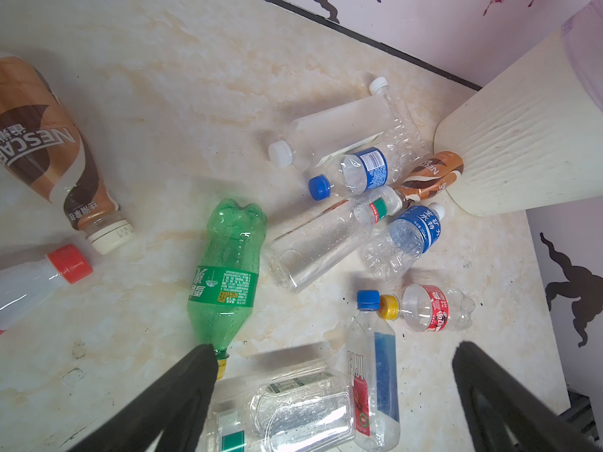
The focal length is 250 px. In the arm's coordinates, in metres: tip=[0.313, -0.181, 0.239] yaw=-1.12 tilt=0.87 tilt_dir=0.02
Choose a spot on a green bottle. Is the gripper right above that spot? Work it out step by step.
Green bottle: at (219, 308)
Going straight down, the gripper lands at: (242, 320)
Offset right in the picture ≈ -0.030 m
Offset up in the picture ≈ 0.014 m
Picture right, in the arm's axes = (cos(yaw), sin(yaw)) = (cos(-1.12), sin(-1.12)) = (0.436, -0.900)
Picture up, in the arm's axes = (-sin(yaw), cos(yaw)) = (0.900, 0.436)
Move = offset right × picture right + offset up × picture up = -0.030 × (0.436, -0.900) + 0.014 × (0.900, 0.436) = (0.000, 0.033) m
Target = tip + move = (0.313, -0.181) + (0.000, 0.033) = (0.313, -0.148) m
Length of the move = √(0.000² + 0.033²) = 0.033 m
Lined up (within 0.02 m)? 0.033 ≥ 0.02, so no
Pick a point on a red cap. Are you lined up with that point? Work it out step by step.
Red cap: at (66, 258)
Going straight down, the gripper lands at: (242, 320)
Offset right in the picture ≈ -0.152 m
Offset up in the picture ≈ 0.053 m
Picture right, in the arm's axes = (cos(yaw), sin(yaw)) = (cos(-1.12), sin(-1.12)) = (0.436, -0.900)
Picture up, in the arm's axes = (-sin(yaw), cos(yaw)) = (0.900, 0.436)
Move = offset right × picture right + offset up × picture up = -0.152 × (0.436, -0.900) + 0.053 × (0.900, 0.436) = (-0.019, 0.160) m
Target = tip + move = (0.313, -0.181) + (-0.019, 0.160) = (0.294, -0.021) m
Length of the move = √((-0.019)² + 0.160²) = 0.161 m
Lined up (within 0.02 m)? 0.161 ≥ 0.02, so no
